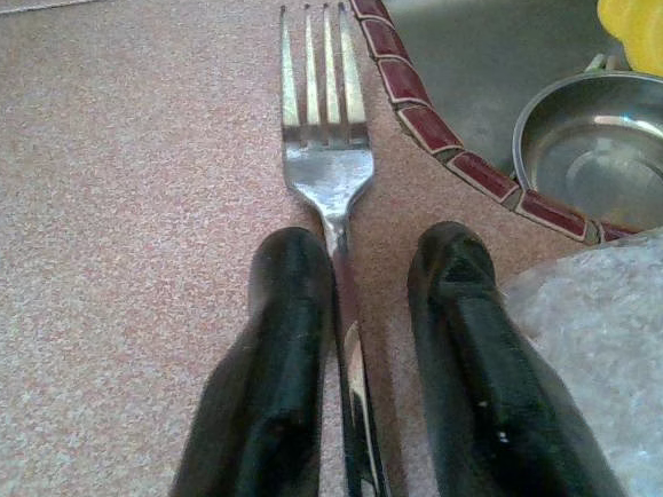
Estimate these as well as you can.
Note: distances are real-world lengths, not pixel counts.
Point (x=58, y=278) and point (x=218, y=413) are 8.0 centimeters apart.
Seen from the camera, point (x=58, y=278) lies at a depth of 11.9 centimeters.
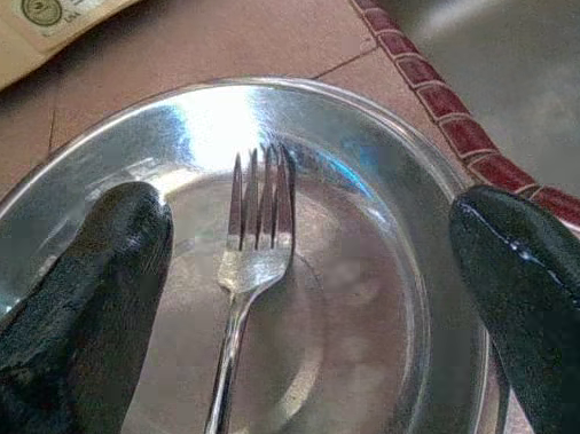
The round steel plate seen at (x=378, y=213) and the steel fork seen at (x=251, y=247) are 4.6 centimeters apart.
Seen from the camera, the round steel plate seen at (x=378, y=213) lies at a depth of 14.9 centimeters.
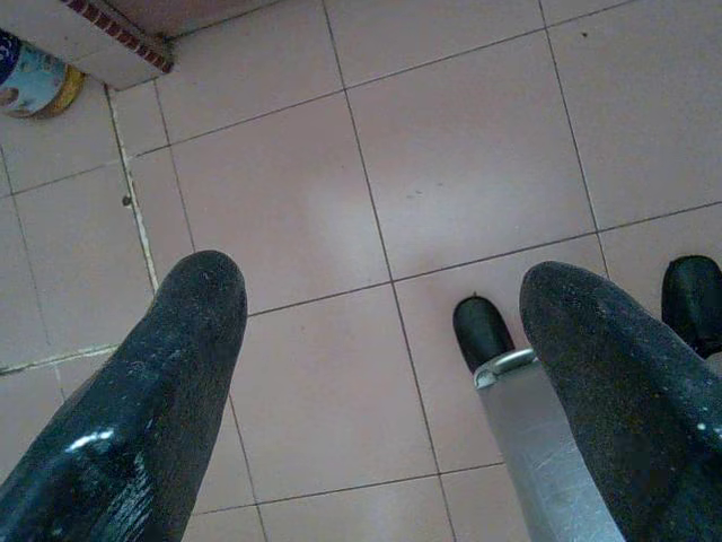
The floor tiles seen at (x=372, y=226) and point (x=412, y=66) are 23.9 centimeters apart.
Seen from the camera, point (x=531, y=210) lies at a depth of 64.2 centimeters.
